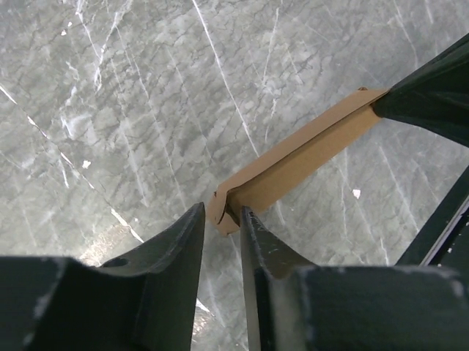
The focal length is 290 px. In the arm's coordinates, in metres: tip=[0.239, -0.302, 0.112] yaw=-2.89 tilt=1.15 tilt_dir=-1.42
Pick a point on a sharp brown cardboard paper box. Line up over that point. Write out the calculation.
Sharp brown cardboard paper box: at (267, 178)
Where the gripper would land: (202, 226)
Gap right in the picture ≈ 0.030 m
Gap up in the picture ≈ 0.023 m
Picture right, in the arm's axes = (cos(yaw), sin(yaw)) = (cos(-2.89), sin(-2.89)) = (-0.969, -0.249)
Picture up, in the arm's axes = (-sin(yaw), cos(yaw)) = (0.249, -0.969)
Move = gap right × picture right + gap up × picture up = 0.030 × (-0.969, -0.249) + 0.023 × (0.249, -0.969) = (-0.023, -0.030) m
New position = tip + move = (0.239, -0.302) + (-0.023, -0.030) = (0.216, -0.332) m
Length of the move = √((-0.023)² + (-0.030)²) = 0.038 m
Lined up already (within 0.02 m)? 0.038 ≥ 0.02, so no
